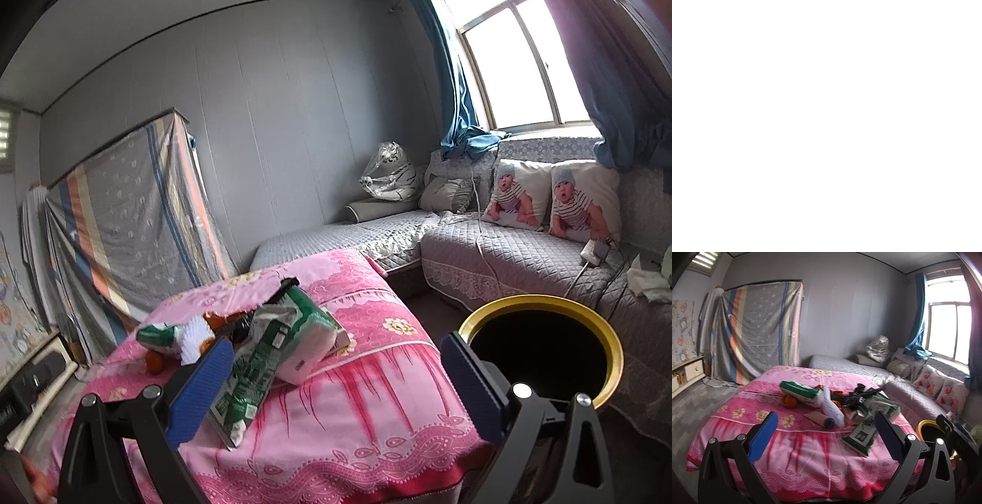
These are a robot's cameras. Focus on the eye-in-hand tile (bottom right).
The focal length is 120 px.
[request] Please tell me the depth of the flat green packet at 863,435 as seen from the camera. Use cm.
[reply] Estimated at 25.6 cm.
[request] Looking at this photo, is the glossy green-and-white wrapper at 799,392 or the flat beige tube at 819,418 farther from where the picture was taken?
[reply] That's the glossy green-and-white wrapper.
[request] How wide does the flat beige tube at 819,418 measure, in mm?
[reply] Best guess: 33 mm.
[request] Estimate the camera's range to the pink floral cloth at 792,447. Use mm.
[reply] It's about 224 mm away.
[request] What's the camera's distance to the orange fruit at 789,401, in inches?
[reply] I'd say 14.7 in.
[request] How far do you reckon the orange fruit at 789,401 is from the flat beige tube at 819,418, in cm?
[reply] Roughly 12.1 cm.
